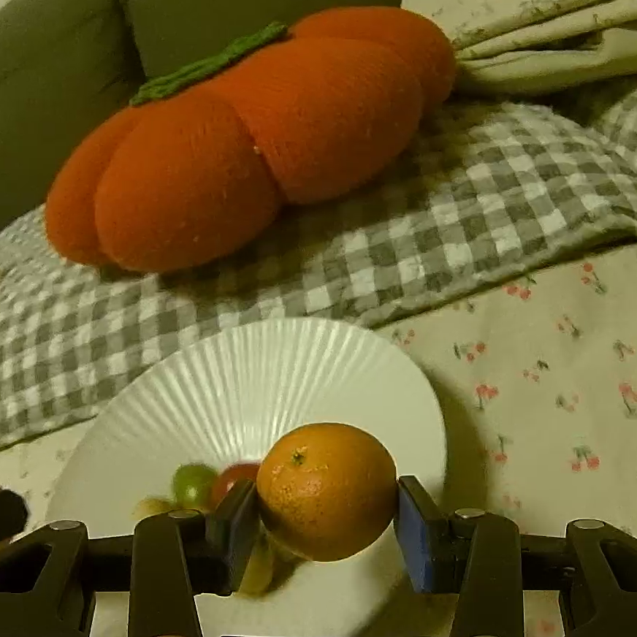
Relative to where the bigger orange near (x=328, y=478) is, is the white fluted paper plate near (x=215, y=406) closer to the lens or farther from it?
farther
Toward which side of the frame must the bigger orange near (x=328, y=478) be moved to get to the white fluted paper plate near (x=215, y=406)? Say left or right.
left
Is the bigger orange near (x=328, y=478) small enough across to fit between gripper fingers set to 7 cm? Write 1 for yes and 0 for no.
1
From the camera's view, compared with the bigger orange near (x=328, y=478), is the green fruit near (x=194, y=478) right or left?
left
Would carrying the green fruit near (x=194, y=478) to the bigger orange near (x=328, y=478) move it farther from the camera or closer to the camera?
closer
